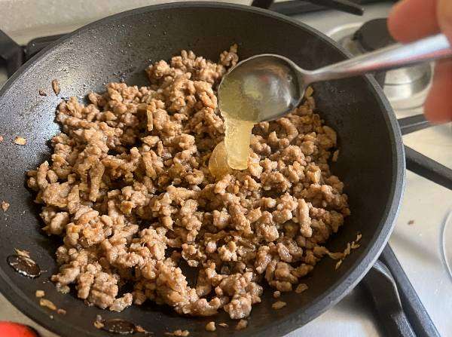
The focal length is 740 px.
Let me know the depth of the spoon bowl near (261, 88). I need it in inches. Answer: 18.5 inches
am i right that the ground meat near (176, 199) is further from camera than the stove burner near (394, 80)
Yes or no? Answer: No
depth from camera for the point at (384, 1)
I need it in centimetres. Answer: 66.2 centimetres
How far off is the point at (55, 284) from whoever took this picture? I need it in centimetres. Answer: 47.2 centimetres
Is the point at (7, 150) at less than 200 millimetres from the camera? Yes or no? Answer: No
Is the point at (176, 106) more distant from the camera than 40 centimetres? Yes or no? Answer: Yes
